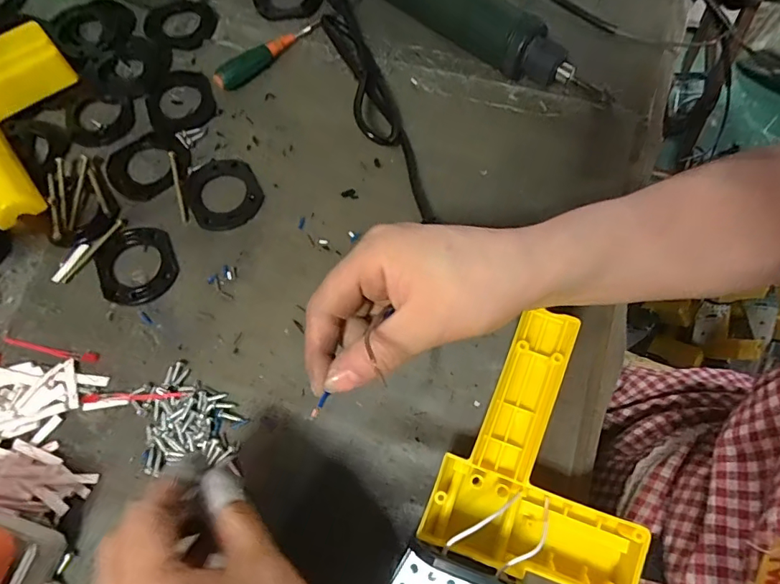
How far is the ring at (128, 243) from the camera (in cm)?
32.4
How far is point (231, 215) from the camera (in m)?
0.341
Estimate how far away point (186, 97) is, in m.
0.366
